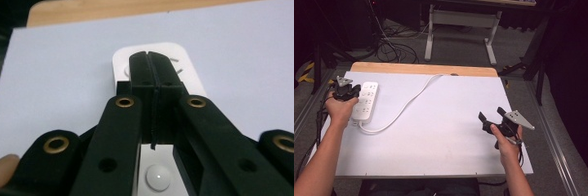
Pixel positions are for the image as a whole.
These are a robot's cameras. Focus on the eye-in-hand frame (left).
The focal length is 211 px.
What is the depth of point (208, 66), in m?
0.220
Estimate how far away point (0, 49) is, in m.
1.220
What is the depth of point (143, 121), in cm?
8.3
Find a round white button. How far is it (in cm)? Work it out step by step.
Location: (158, 179)
Edge pixels: (146, 178), (170, 178)
Apparent span = 170 − 146 = 24 px
Actual span ≈ 1.4 cm
Depth = focal length × actual span / apparent span = 211 × 1.4 / 24 = 12.3 cm
